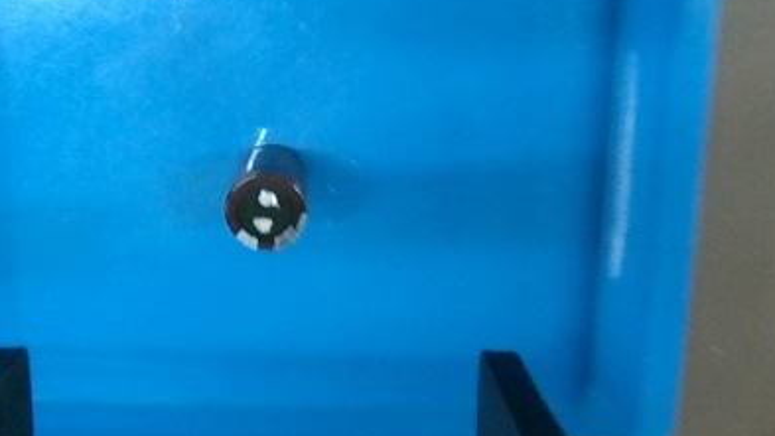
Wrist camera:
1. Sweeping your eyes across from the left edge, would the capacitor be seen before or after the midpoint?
before
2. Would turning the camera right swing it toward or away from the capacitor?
away from
